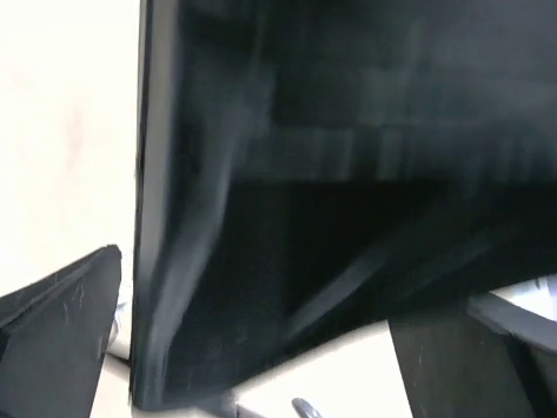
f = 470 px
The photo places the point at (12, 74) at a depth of 0.34 m.
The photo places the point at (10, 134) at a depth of 0.34 m.
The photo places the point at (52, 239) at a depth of 0.35 m.
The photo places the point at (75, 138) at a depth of 0.36 m.
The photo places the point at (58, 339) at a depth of 0.10 m.
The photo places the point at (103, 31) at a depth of 0.37 m.
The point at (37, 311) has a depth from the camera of 0.09 m.
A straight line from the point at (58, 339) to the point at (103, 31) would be 0.34 m long.
